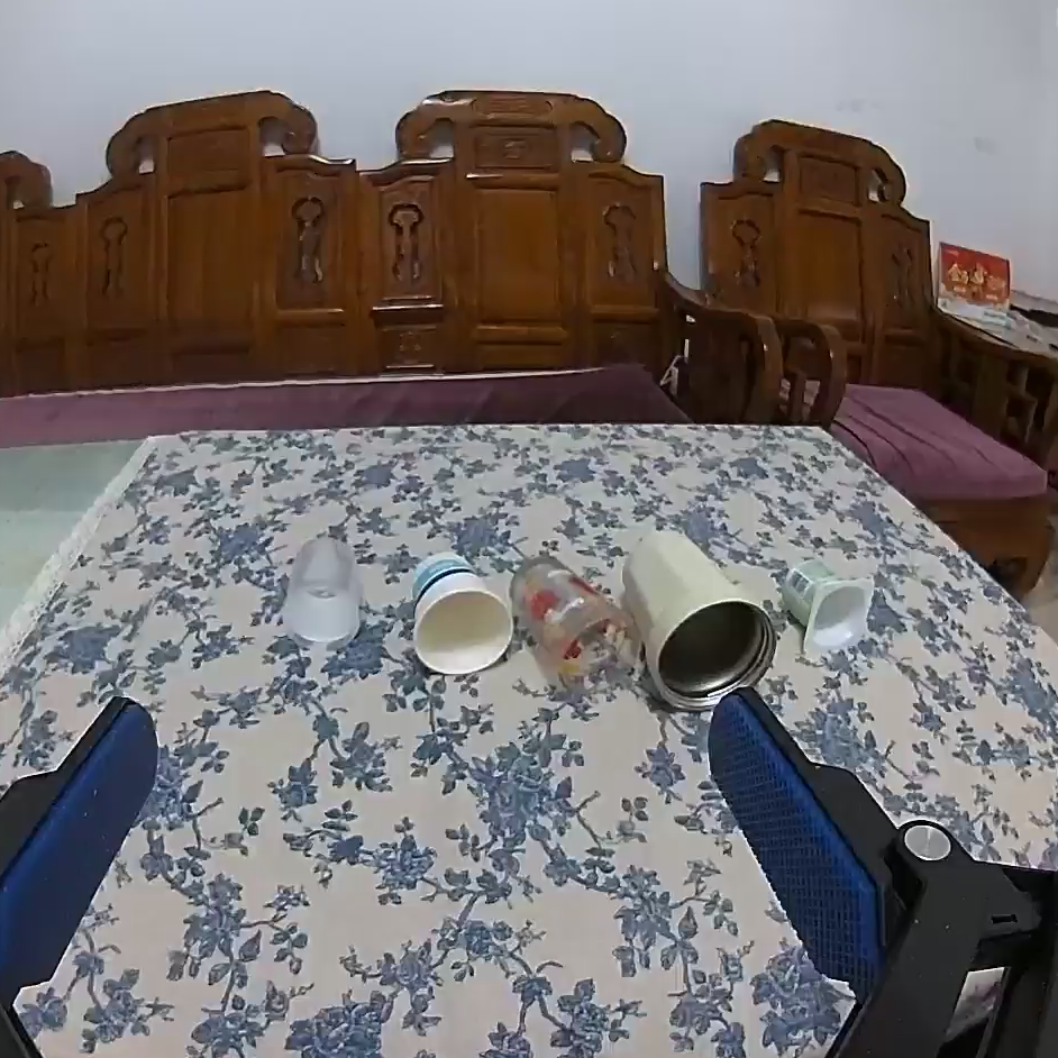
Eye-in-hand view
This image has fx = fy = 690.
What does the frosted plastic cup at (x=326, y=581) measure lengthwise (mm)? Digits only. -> 90
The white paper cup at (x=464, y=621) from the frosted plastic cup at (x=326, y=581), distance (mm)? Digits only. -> 113
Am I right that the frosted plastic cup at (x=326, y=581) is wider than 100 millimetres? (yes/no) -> no
